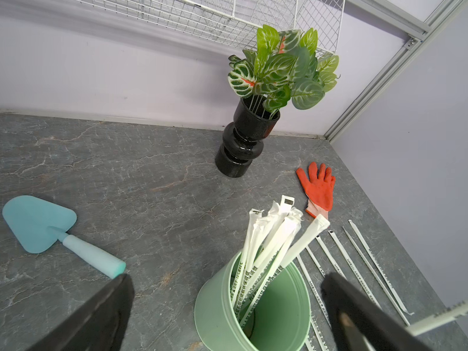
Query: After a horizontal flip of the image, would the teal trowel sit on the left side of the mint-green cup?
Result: no
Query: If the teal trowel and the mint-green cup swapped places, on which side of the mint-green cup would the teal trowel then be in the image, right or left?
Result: right
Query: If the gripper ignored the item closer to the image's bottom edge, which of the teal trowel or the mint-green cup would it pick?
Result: the teal trowel
